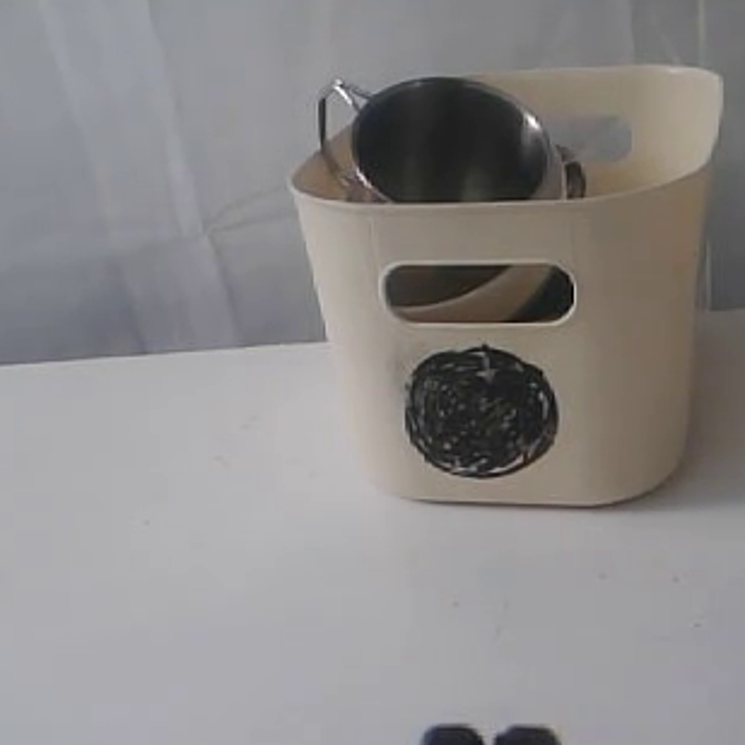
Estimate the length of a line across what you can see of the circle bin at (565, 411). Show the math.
Real span ≈ 15.6 cm
Edge pixels: (313, 276), (694, 289)
Span in the image = √((694 − 313)² + (289 − 276)²) = 381 px
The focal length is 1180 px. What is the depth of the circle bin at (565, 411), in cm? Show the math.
Distance = focal length × real span / span in the image = 1180 × 15.6 / 381 = 48.3 cm
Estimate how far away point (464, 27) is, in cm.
70.6
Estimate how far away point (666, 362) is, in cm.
49.3
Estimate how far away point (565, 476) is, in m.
0.512
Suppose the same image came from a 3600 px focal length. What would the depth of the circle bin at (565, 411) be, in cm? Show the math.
Distance = focal length × real span / span in the image = 3600 × 15.6 / 381 = 147.4 cm
